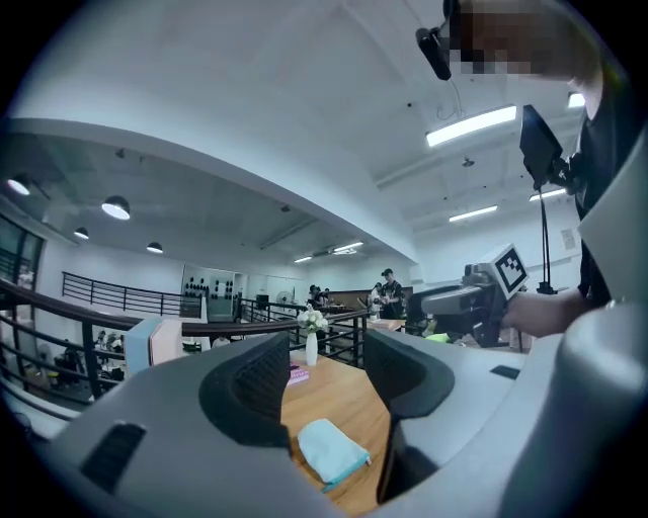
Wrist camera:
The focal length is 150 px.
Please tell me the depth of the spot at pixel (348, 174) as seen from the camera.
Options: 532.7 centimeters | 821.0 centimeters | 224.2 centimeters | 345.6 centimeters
224.2 centimeters

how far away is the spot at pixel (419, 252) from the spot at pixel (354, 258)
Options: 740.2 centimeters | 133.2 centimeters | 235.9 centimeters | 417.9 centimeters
235.9 centimeters

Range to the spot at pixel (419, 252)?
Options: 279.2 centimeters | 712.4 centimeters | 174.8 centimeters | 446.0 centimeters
446.0 centimeters

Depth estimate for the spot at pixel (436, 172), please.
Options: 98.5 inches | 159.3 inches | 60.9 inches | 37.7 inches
98.5 inches

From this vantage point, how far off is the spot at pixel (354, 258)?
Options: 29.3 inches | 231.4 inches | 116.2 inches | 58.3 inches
231.4 inches

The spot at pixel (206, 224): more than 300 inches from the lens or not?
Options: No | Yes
No

